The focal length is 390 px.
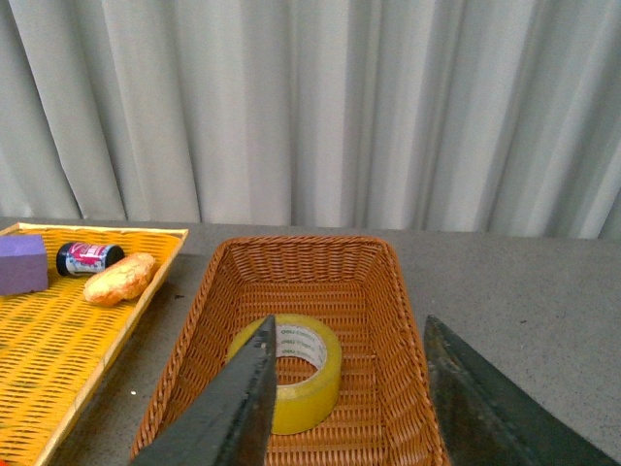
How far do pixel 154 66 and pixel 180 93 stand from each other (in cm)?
5.9

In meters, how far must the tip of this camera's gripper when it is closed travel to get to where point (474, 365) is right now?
0.03

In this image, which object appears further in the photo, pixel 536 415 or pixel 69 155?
pixel 69 155

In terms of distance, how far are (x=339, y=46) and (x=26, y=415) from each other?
58.5 centimetres

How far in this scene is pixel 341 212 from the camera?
0.71 meters

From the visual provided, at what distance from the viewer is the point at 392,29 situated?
22.57 inches

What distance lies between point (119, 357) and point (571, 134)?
0.71 metres

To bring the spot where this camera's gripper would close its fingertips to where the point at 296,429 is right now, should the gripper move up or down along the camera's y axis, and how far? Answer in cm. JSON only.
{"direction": "down", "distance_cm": 15.3}

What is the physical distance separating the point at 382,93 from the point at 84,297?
1.739 ft

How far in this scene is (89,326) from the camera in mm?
478

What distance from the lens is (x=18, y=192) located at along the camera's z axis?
700 mm

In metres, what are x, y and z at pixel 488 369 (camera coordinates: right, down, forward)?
(0.036, 0.026, 0.077)

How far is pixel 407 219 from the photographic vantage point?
71.5 cm

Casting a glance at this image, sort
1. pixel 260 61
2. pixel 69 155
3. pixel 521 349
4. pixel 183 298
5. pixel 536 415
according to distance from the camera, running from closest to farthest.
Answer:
pixel 536 415
pixel 521 349
pixel 183 298
pixel 260 61
pixel 69 155

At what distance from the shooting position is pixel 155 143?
637 mm

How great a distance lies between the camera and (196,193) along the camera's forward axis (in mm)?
713

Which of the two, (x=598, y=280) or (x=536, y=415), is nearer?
(x=536, y=415)

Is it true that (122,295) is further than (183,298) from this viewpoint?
No

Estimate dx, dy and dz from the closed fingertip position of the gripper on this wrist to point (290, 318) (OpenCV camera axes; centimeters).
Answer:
(-3.0, 6.4, 31.2)

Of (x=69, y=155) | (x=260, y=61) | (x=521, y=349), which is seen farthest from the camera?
(x=69, y=155)

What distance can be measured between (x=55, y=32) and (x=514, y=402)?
700 millimetres

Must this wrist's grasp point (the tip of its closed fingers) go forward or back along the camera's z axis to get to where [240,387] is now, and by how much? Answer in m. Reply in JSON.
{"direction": "back", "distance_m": 0.028}

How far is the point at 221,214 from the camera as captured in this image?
72.8 centimetres

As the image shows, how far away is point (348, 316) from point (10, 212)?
675 millimetres

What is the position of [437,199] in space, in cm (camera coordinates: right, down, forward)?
(23.4, -7.1, 71.7)

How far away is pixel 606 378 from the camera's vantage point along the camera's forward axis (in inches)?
16.64

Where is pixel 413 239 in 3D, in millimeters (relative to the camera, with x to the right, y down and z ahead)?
(183, 2, 690)
